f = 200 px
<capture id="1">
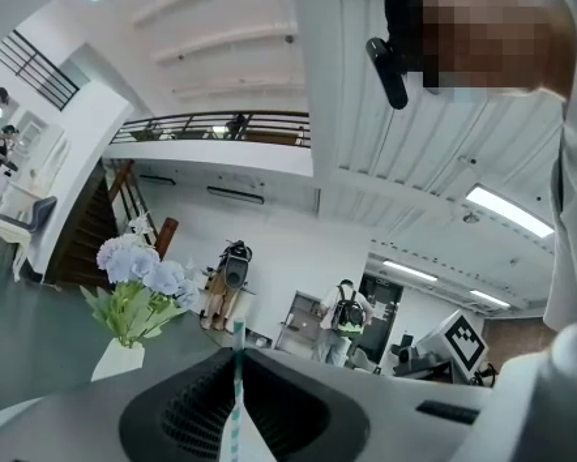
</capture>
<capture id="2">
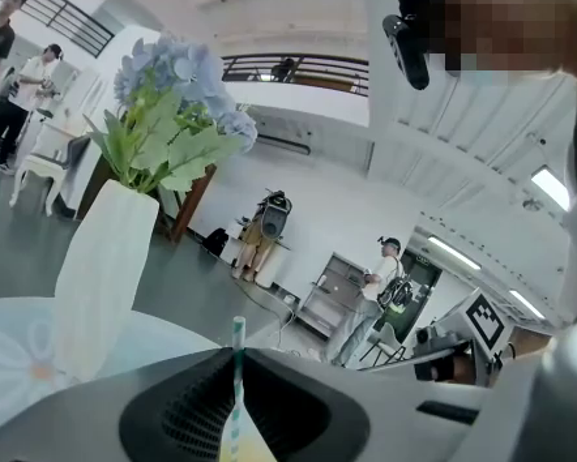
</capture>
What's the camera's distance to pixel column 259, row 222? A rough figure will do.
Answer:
2.6 m.
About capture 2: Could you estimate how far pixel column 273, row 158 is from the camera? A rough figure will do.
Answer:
3.5 m.
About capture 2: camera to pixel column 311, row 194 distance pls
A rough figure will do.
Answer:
3.3 m.
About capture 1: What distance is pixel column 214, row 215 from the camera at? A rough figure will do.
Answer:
3.6 m.
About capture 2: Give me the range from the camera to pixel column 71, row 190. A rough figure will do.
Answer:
1.1 m.
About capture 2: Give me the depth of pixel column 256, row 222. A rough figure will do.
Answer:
2.6 m.
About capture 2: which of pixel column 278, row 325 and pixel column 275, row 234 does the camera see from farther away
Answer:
Pixel column 275, row 234.
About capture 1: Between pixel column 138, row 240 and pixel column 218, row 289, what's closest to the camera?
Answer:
Pixel column 138, row 240.
